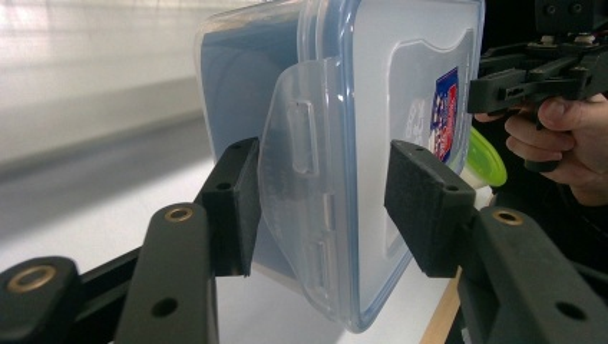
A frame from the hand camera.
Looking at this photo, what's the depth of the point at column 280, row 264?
15.7 centimeters
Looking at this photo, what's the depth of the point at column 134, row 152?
22.7 centimeters
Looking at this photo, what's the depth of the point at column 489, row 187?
51.8 centimeters
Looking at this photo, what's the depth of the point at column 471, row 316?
7.1 centimeters
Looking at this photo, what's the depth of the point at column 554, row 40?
24.9 centimeters
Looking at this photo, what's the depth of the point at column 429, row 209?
8.5 centimeters
